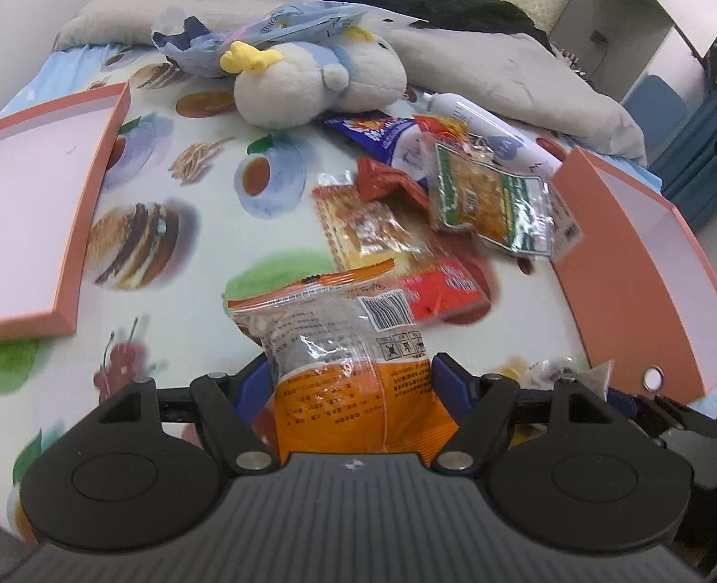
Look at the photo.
What's the depth of point (248,391) in this frame?
11.2 cm
Which of these two is further from the camera: point (144,248), point (132,65)?
Point (132,65)
how far point (352,29) from point (618,375)
48.6 cm
Estimate the distance that separates point (295,204) and point (132,65).
40.9 cm
Checking: how far is point (618,375) from my camera right now?
26.0 cm
How far away from the viewer does point (352,29) sit?
32.7 cm
How far back from the lens is point (83,128)?
26.9 cm
Length of the straight line joining point (248,391) and point (83,128)?
39.6 cm
